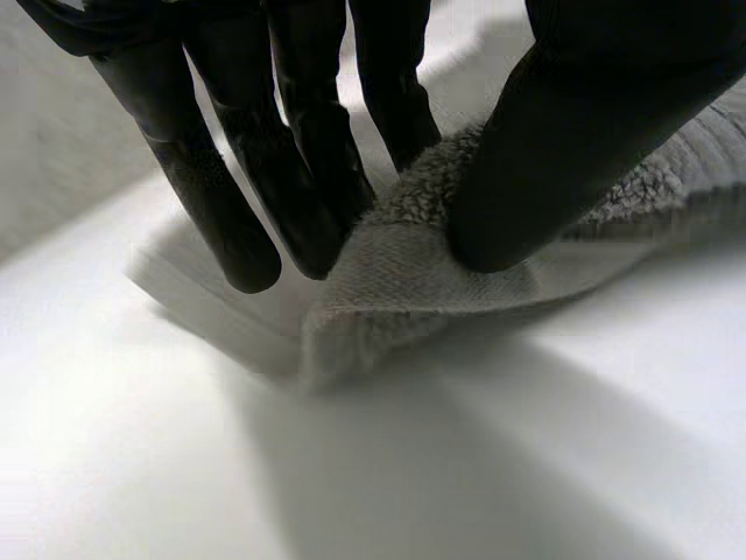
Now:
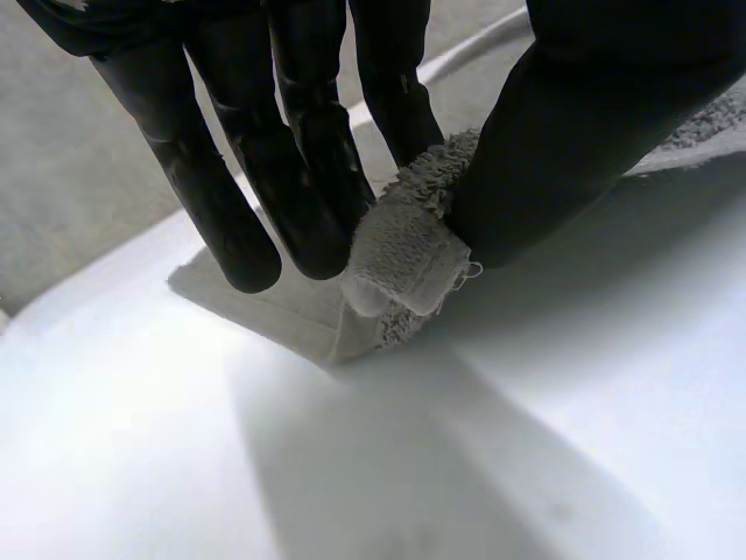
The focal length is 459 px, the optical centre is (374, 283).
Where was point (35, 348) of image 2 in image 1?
out of view
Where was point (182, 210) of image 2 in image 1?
[16, 257]
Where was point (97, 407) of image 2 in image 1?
out of view
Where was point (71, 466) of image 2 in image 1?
out of view
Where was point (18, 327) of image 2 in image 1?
out of view
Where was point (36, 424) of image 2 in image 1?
out of view
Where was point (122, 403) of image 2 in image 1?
out of view
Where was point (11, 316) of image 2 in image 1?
out of view
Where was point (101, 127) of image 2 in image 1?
out of view
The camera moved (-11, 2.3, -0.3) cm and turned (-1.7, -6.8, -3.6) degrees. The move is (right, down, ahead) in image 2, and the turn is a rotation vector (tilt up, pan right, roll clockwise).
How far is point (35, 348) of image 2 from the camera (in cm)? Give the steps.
Same point in image 1: out of view, so can't triangulate
Depth ≈ 41.9 cm
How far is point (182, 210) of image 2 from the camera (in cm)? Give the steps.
Same point in image 1: (16, 257)
Lens distortion: small
Corrected for the turn = (16, 257) rotated by (1.7, 6.8, 3.6) degrees = (98, 227)
Disparity in x = 98 − 182 = -84 px
Pixels from centre = 98 − 374 = -276 px
Depth = (focal length × move right − pixels from centre × move ahead) ÷ disparity = (459 × (-11) − (-276) × (-0.3)) ÷ (-84) = (-5049 − 82.8) ÷ (-84) = -5131.8 ÷ (-84) = 61.1 cm
